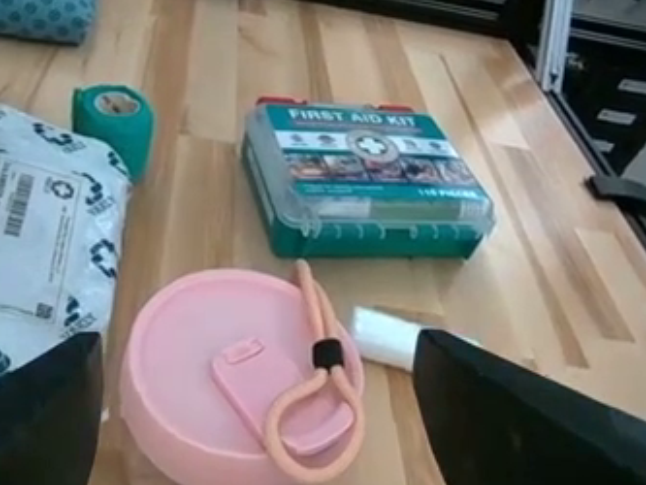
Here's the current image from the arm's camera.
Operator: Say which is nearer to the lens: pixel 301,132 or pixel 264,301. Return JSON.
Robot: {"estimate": "pixel 264,301"}
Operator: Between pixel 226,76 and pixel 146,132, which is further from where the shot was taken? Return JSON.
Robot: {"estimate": "pixel 226,76"}
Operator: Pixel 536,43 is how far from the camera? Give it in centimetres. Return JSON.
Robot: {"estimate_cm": 77.1}
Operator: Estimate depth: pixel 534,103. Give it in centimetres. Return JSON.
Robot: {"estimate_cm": 67.5}
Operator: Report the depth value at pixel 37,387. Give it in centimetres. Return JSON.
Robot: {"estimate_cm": 7.5}
